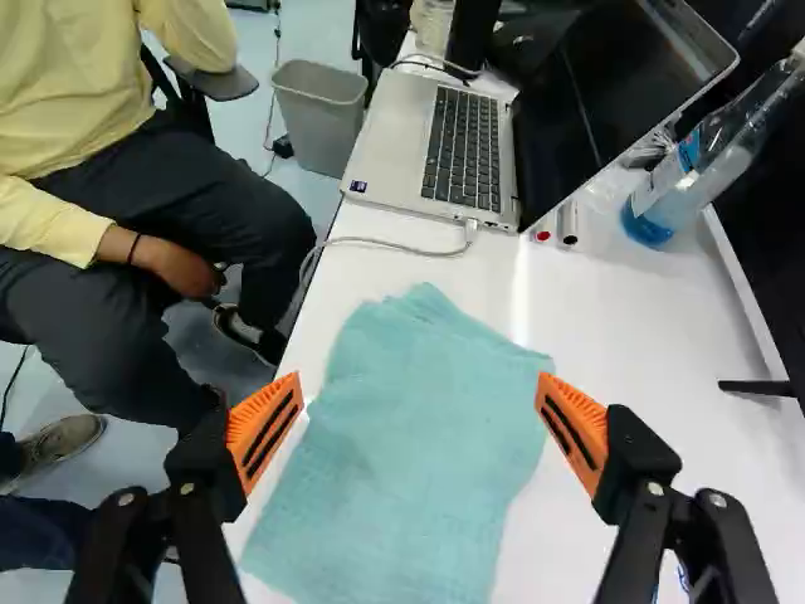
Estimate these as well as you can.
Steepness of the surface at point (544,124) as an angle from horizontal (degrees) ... 69 deg
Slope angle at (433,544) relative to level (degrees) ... 12 deg
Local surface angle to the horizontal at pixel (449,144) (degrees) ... 1 deg
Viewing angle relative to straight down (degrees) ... 31 deg
